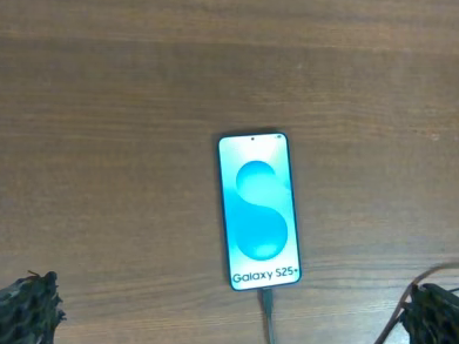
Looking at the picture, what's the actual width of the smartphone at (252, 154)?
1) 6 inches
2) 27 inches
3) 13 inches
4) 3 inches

4) 3 inches

